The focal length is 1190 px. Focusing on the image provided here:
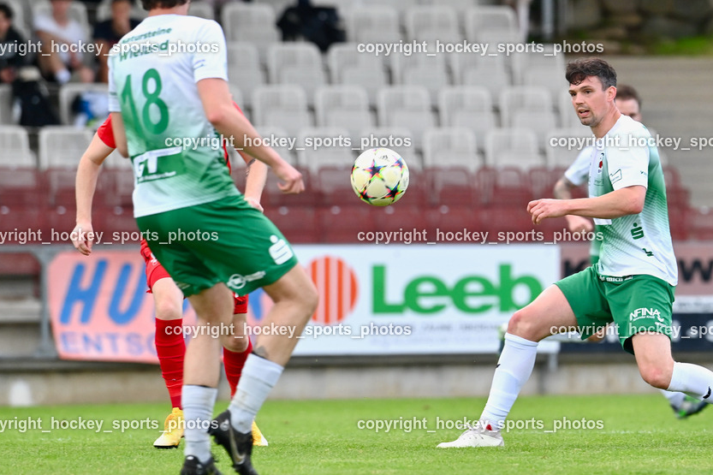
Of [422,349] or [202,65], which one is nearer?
[202,65]

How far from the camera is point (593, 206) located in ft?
19.2

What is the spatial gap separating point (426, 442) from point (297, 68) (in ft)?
30.5

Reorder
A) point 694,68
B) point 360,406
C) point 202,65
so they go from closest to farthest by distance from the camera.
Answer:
point 202,65 < point 360,406 < point 694,68

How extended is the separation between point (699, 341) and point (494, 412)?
246 inches

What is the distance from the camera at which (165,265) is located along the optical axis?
16.2 feet

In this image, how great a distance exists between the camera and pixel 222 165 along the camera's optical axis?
483 cm

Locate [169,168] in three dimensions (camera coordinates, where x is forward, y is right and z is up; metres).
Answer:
(4.80, -0.76, 0.28)

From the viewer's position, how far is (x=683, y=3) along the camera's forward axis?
2518 centimetres

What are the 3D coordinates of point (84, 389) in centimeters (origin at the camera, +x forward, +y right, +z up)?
(1153, -262, -147)

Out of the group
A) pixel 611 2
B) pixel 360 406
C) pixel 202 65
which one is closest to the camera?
pixel 202 65

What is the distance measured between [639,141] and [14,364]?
7.29 meters

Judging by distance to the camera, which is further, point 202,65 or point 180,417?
point 180,417

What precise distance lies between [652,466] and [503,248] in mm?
6214

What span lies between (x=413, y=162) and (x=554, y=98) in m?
2.94

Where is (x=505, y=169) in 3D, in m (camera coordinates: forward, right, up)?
(13.32, 1.68, 0.76)

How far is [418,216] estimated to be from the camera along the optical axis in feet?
40.9

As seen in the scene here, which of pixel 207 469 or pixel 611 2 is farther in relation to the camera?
pixel 611 2

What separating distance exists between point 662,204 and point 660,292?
485 mm

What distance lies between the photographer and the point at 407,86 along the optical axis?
15425mm

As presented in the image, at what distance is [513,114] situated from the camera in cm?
1526

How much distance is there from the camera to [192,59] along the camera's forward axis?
473 centimetres

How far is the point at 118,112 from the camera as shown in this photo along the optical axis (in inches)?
200
